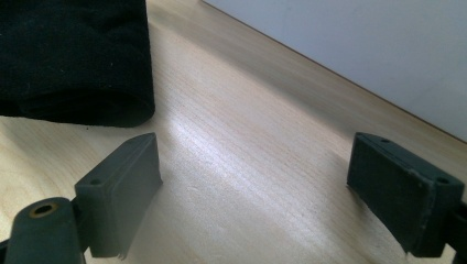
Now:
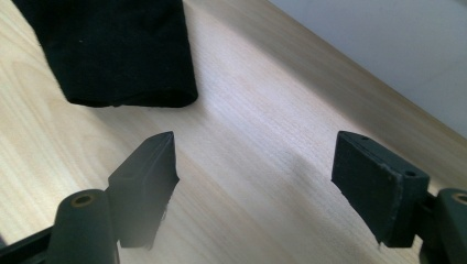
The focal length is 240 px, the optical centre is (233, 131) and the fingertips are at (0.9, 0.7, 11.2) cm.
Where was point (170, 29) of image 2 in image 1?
[125, 31]
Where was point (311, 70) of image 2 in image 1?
[295, 87]
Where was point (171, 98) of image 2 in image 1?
[119, 113]
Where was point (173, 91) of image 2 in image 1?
[119, 98]
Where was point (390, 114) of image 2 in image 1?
[397, 133]
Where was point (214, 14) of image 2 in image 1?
[183, 35]
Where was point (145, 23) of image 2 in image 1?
[93, 21]
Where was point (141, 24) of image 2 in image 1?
[87, 21]
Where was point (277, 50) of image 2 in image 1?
[254, 67]
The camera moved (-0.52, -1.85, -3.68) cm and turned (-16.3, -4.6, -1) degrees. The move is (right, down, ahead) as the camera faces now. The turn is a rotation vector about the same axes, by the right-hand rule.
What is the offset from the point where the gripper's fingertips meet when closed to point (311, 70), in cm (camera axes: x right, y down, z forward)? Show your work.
Match in image 1: (295, 87)
Lens distortion: small
Without the rotation = (295, 87) rotated by (16.3, 4.6, 1) degrees = (325, 9)
Parallax in y = 9 − 70 = -61 px
Pixels from centre = 9 − 131 = -122 px
Depth = (focal length × move down − pixels from centre × move ahead) / parallax = (240 × (-1.85) − (-122) × (-3.68)) / (-61) = (-444 − 448.96) / (-61) = -892.96 / (-61) = 14.6 cm
Right of the camera = (x − centre x) × depth / focal length = (311 − 233) × 14.6 / 240 = 4.7 cm
Down from the camera = (y − centre y) × depth / focal length = (70 − 131) × 14.6 / 240 = -3.7 cm
From the fingertips = (right, down, depth) − fingertips = (4.7, -3.7, 14.6) − (0.9, 0.7, 11.2) = (3.8, -4.4, 3.4) cm
Between the fingers? no
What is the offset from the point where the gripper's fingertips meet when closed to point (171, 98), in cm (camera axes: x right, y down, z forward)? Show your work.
Match in image 1: (119, 113)
Lens distortion: small
Without the rotation = (119, 113) rotated by (16.3, 4.6, 1) degrees = (136, 41)
Parallax in y = 41 − 98 = -57 px
Pixels from centre = 41 − 131 = -90 px
Depth = (focal length × move down − pixels from centre × move ahead) / parallax = (240 × (-1.85) − (-90) × (-3.68)) / (-57) = (-444 − 331.2) / (-57) = -775.2 / (-57) = 13.6 cm
Right of the camera = (x − centre x) × depth / focal length = (171 − 233) × 13.6 / 240 = -3.5 cm
Down from the camera = (y − centre y) × depth / focal length = (98 − 131) × 13.6 / 240 = -1.9 cm
From the fingertips = (right, down, depth) − fingertips = (-3.5, -1.9, 13.6) − (0.9, 0.7, 11.2) = (-4.4, -2.6, 2.4) cm
Between the fingers? no
